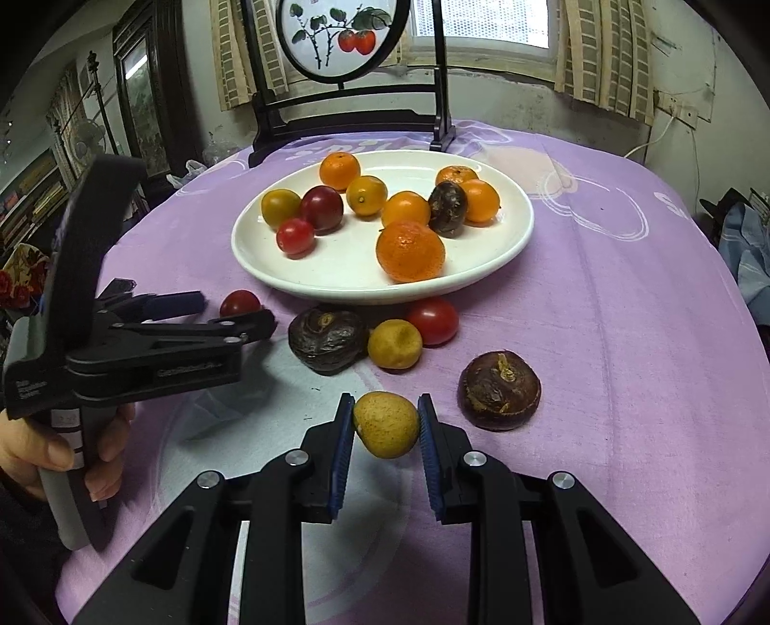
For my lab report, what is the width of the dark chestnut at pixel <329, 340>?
About 4.1 cm.

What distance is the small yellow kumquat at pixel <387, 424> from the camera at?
About 10.5 cm.

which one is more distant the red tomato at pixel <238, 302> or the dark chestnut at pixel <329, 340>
The red tomato.

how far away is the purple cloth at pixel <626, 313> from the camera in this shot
About 16.5 cm.

